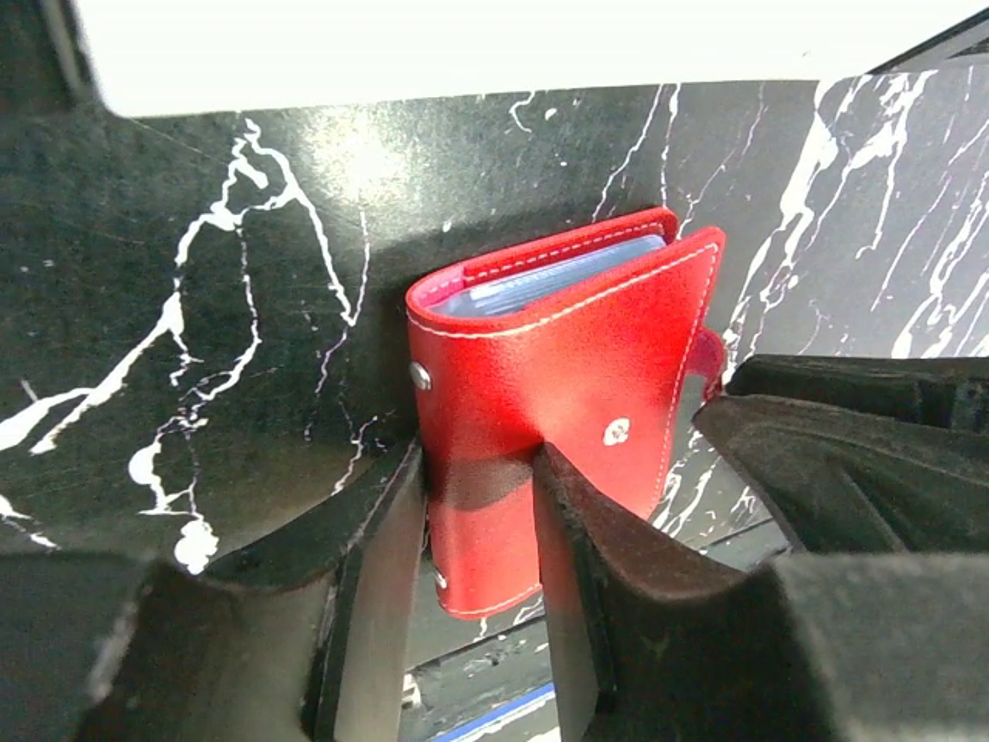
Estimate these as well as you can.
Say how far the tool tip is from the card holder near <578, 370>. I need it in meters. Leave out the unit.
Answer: 0.034
